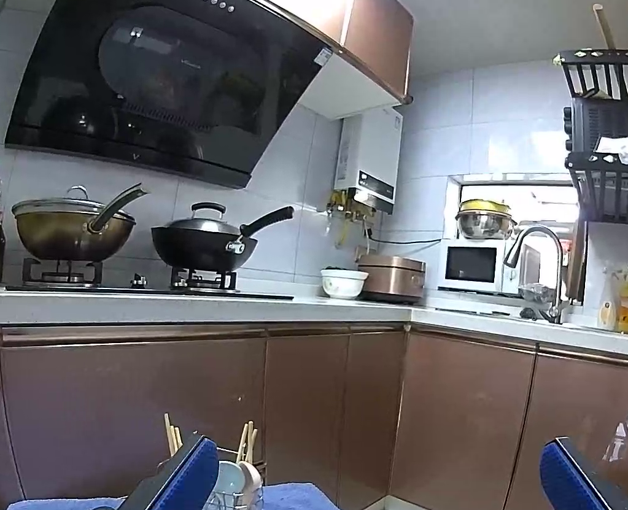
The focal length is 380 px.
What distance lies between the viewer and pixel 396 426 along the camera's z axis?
120.1 cm

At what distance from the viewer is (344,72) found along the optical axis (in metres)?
1.299

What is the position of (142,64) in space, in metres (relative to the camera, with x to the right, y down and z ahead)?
(-0.447, -0.496, 0.800)

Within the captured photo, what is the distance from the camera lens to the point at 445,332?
1138 millimetres

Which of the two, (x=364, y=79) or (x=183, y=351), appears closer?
(x=183, y=351)

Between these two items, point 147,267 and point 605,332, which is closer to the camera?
point 605,332

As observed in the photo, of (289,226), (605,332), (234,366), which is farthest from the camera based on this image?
(289,226)

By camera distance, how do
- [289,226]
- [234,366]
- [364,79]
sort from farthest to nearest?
[289,226] > [364,79] > [234,366]

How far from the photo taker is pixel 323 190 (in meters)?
1.751

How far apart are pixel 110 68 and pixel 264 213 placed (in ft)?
2.917

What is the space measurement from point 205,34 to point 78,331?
801 mm

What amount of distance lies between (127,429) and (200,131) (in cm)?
88.7

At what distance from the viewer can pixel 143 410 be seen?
599 millimetres

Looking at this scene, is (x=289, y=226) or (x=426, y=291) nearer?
(x=289, y=226)

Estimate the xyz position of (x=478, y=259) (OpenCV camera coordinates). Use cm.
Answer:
(74.2, 0.6, 160.9)

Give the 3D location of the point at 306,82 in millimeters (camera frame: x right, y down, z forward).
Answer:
(-47, -585, 1188)

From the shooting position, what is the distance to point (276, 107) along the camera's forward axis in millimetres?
1199

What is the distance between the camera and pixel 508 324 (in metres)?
0.992

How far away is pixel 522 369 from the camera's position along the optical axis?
0.939 meters

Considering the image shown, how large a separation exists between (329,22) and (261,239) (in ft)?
2.858

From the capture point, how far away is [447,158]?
6.089 ft

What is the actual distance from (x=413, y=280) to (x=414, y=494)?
0.918 meters

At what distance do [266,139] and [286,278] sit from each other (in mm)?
600
